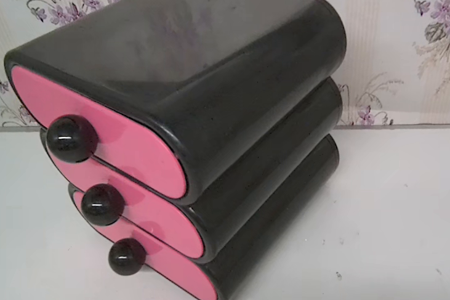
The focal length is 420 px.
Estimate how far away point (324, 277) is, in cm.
38.1
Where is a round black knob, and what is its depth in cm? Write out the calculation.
Pixel: (68, 141)
Edges: (51, 154), (91, 125)
Span in pixels = √((91 - 51)² + (154 - 125)²) = 49 px
True span ≈ 3.0 cm
Distance from the camera = focal length · true span / span in pixels = 420 · 3.0 / 49 = 25.7 cm
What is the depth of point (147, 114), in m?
0.237
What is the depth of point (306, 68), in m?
0.325
